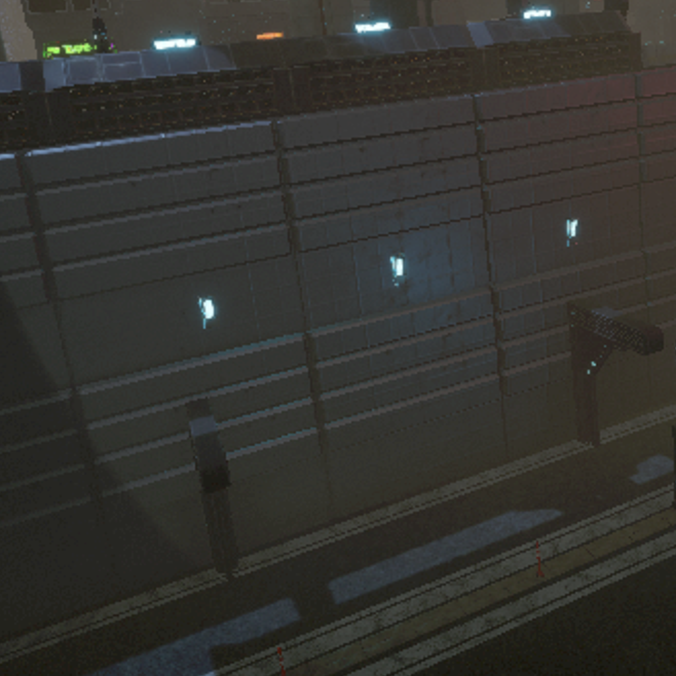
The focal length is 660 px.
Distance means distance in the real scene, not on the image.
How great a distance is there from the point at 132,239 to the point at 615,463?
52.4 feet

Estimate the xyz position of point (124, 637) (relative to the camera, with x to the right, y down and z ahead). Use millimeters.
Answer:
(-5111, 7042, 18314)

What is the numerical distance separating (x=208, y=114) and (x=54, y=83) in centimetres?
368

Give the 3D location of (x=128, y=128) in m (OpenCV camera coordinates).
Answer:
(-5.47, -5.57, 16.99)

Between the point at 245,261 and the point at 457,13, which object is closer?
the point at 245,261

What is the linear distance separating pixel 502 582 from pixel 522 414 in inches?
239

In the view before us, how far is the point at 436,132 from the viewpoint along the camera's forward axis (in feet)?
59.5

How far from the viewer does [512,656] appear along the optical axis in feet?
51.3

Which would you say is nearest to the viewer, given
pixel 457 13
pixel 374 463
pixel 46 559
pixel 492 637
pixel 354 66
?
pixel 492 637

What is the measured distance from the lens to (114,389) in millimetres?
17692

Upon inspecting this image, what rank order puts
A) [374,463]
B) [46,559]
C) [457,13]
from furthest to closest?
[457,13] > [374,463] > [46,559]

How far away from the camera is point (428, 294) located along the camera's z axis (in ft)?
64.9

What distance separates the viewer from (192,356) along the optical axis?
18.5 meters

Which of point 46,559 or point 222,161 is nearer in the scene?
point 222,161

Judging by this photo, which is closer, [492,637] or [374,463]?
[492,637]

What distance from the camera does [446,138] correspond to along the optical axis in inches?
717

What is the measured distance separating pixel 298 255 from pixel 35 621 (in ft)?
37.5

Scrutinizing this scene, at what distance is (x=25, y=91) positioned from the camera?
50.8 ft

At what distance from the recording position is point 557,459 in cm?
2202

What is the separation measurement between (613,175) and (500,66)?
17.4 feet

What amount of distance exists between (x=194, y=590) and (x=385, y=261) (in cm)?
1011

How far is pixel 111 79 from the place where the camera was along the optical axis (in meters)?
15.9

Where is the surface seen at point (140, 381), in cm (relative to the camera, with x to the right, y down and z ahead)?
(-498, 91, 1783)
